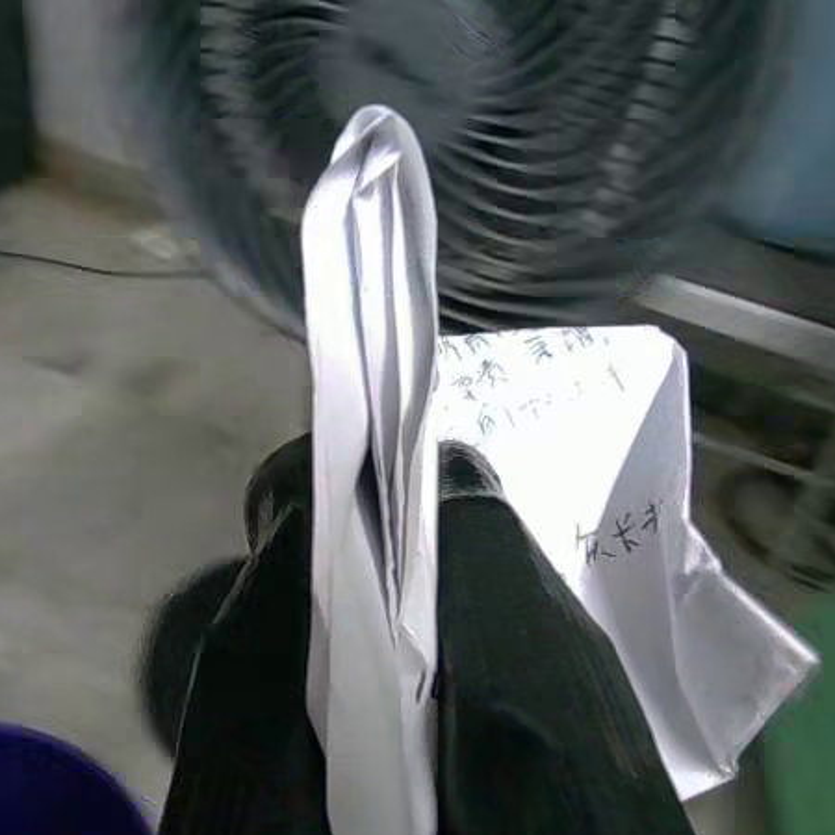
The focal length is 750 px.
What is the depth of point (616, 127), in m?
0.282
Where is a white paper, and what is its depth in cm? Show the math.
Location: (576, 412)
Edges: (520, 333), (772, 711)
Span in the image = sqrt((772 - 520)^2 + (711 - 333)^2) = 454 px
Physical span ≈ 7.4 cm
Depth = focal length * physical span / span in the image = 750 * 7.4 / 454 = 12.2 cm
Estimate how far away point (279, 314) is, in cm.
36.6
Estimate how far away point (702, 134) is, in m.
0.273
